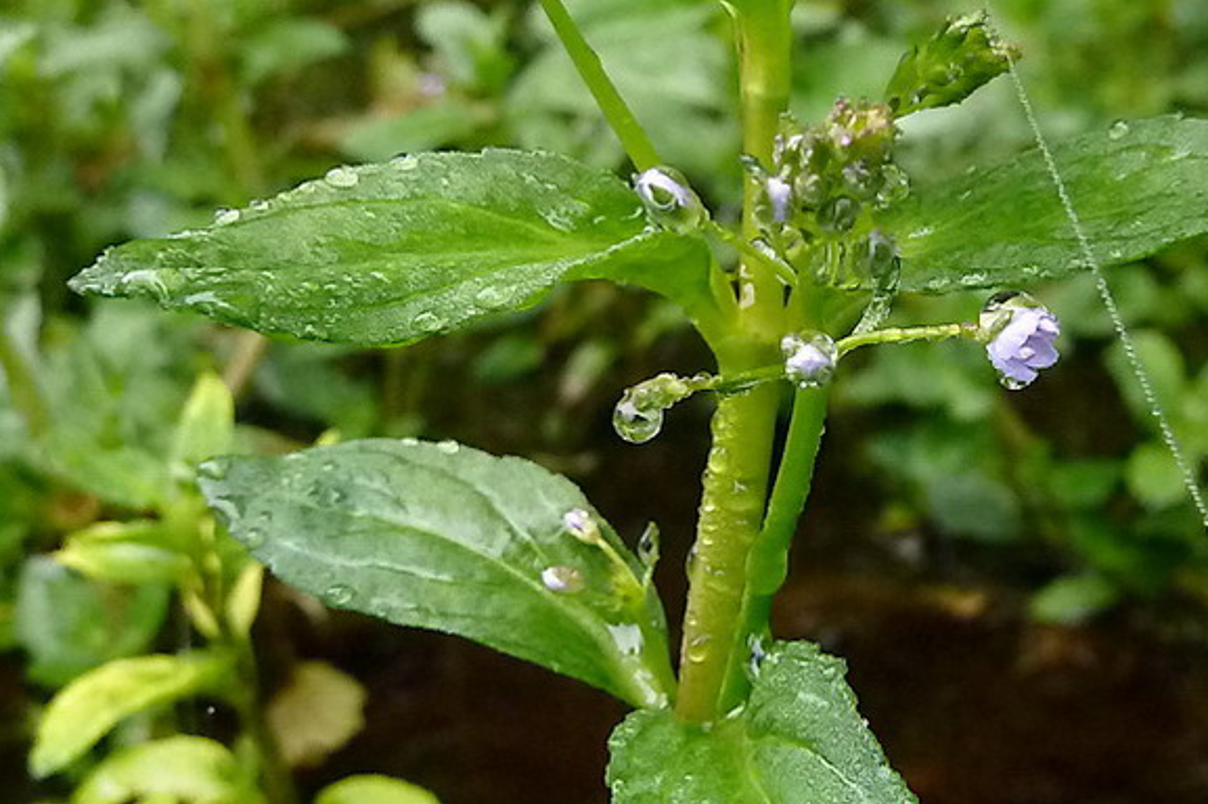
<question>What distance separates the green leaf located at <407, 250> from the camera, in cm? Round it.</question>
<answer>About 16 cm.</answer>
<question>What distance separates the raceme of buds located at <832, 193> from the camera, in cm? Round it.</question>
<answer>About 16 cm.</answer>
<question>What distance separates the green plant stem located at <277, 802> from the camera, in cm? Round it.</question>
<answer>About 25 cm.</answer>
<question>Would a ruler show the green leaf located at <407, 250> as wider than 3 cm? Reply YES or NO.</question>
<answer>NO</answer>
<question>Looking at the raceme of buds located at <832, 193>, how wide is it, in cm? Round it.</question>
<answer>It measures about 1 cm.</answer>
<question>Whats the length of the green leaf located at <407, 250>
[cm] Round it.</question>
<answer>About 4 cm, I think.</answer>
